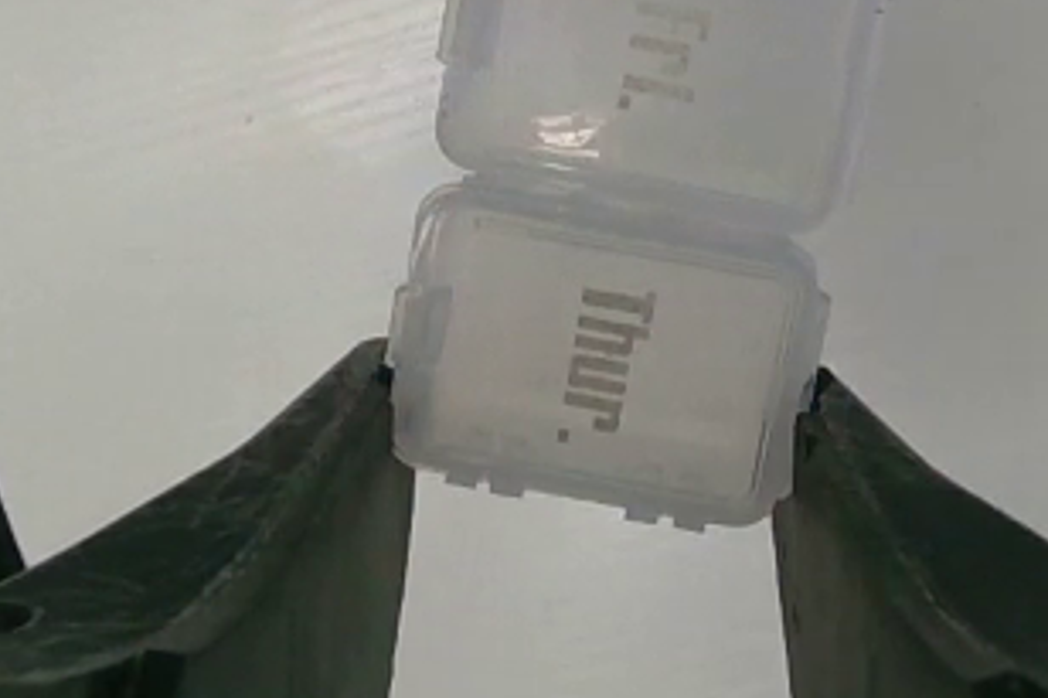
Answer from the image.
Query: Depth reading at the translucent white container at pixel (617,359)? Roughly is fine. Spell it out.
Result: Five inches
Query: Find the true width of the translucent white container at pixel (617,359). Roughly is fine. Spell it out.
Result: One inch
